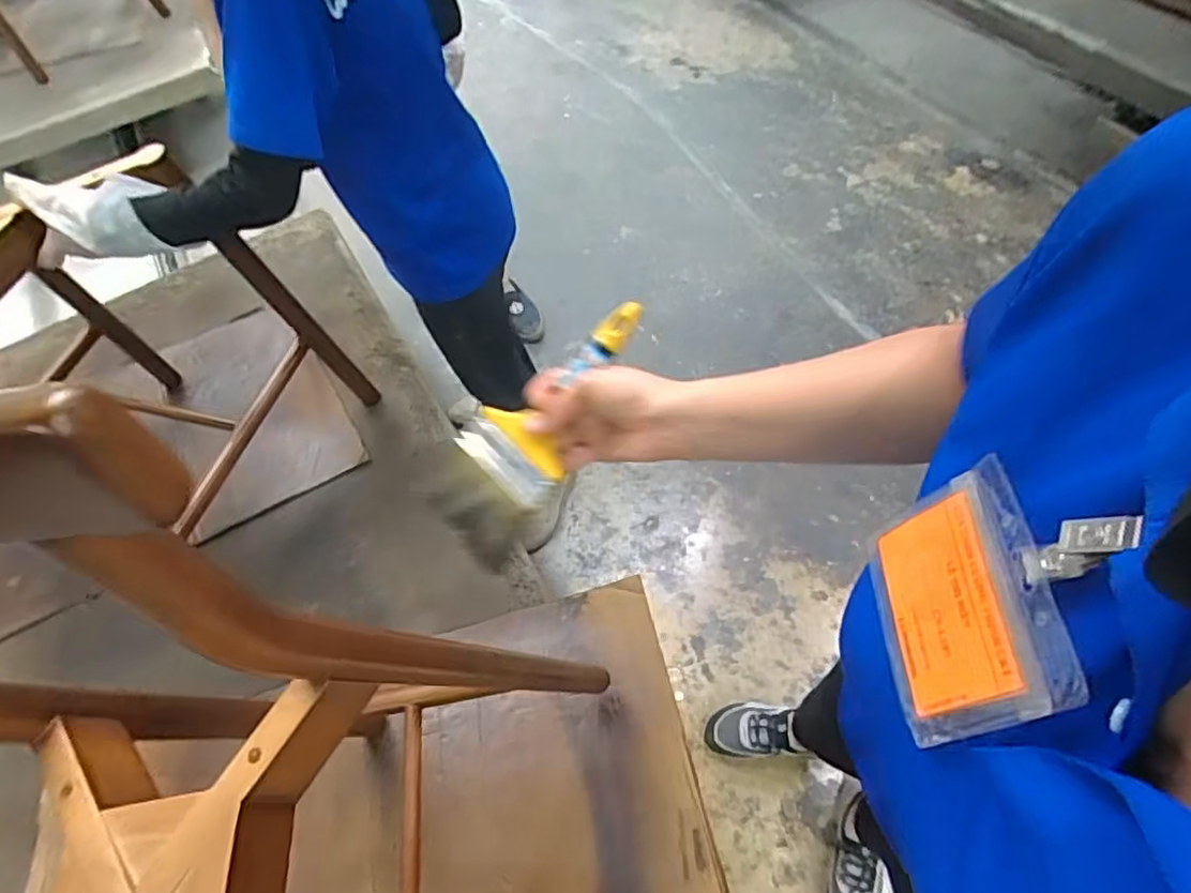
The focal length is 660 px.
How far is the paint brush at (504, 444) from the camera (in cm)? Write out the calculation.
Edges: (640, 303), (467, 545)
Actual size parallel to the image plane ≈ 24.3 cm
Size in the image = √((640 − 467)² + (545 − 303)²) = 297 px
Distance from the camera = focal length × actual size ÷ size in the image = 660 × 24.3 ÷ 297 = 54.0 cm
